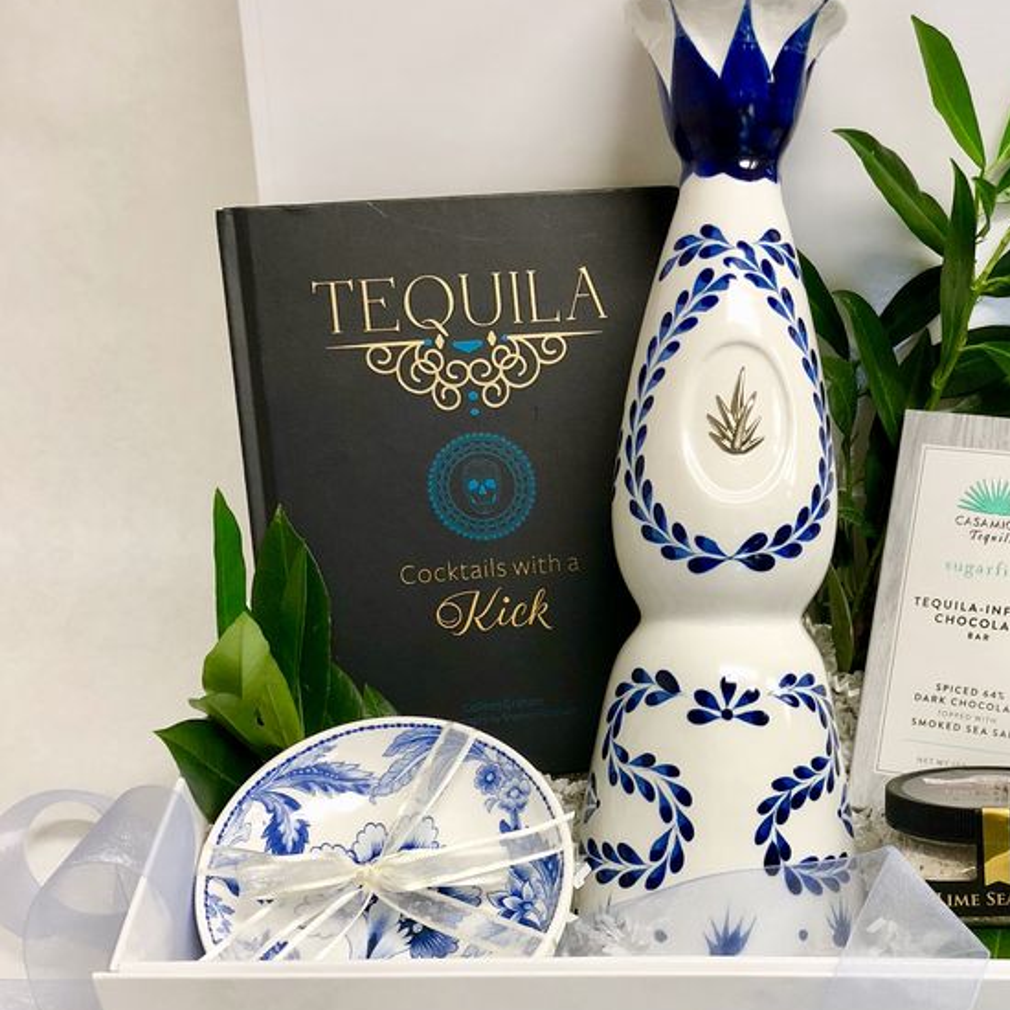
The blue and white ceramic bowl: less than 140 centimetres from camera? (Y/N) Y
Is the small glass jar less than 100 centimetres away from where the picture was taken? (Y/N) Y
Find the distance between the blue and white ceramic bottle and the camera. about 72.0 centimetres
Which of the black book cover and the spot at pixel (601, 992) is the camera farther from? the black book cover
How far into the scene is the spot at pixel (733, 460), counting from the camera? about 71.9 centimetres
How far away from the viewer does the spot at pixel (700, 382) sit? about 72.2 centimetres
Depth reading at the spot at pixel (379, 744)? about 72.8 centimetres
